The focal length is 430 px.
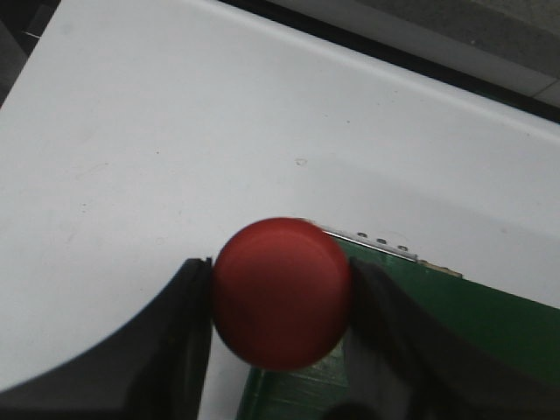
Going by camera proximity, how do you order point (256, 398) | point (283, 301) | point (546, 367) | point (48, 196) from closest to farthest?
point (283, 301) → point (256, 398) → point (546, 367) → point (48, 196)

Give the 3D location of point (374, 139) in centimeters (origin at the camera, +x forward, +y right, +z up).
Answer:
(36.7, 8.0, 4.4)

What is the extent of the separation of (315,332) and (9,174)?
294mm

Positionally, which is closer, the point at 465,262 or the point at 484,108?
the point at 465,262

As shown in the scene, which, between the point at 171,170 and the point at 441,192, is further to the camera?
the point at 441,192

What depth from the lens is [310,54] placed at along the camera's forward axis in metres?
0.380

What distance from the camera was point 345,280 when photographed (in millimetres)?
116

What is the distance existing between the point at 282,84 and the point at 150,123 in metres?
0.115

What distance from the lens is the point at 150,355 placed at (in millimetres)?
71

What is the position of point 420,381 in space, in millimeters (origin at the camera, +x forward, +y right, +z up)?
(74, 24, -32)

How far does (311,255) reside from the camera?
0.114 meters

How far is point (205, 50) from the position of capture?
0.366 metres

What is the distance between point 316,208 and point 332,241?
0.220m

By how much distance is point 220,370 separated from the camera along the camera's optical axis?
301 millimetres

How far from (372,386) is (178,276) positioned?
2.09 inches

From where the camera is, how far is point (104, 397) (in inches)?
2.31

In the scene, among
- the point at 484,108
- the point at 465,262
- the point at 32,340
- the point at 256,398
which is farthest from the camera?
the point at 484,108

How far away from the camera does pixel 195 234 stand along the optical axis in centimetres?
32.4

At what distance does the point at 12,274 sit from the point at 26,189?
61mm

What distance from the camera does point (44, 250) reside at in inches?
11.99

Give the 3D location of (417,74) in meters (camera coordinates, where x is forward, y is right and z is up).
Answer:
(0.391, 0.124, 0.105)

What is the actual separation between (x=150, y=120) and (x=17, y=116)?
9.7 centimetres

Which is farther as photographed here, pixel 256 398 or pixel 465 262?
pixel 465 262
